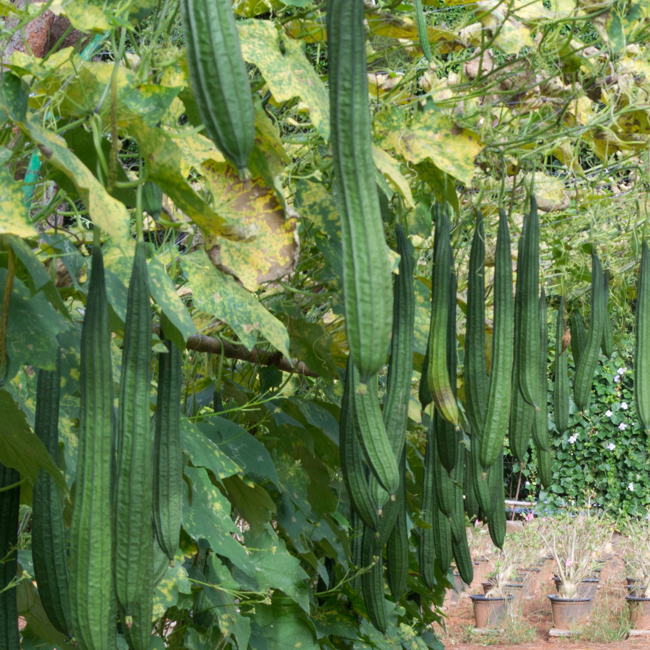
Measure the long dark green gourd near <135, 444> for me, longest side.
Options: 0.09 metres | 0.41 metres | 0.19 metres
0.41 metres

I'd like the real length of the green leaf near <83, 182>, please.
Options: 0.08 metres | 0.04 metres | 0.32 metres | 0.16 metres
0.16 metres

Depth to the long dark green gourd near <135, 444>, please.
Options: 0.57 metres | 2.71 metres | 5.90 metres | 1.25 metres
1.25 metres

